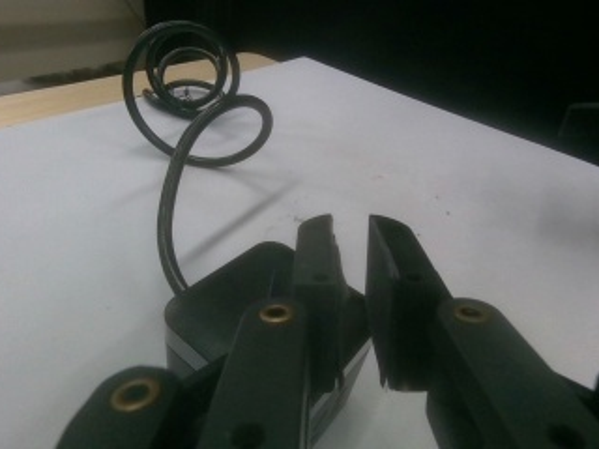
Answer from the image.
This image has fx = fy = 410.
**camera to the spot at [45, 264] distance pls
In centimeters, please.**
21.4

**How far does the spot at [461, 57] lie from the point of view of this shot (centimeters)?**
65.4

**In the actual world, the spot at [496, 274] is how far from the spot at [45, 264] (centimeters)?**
27.1

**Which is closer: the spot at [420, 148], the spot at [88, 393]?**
spot at [88, 393]

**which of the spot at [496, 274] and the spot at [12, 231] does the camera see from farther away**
spot at [496, 274]

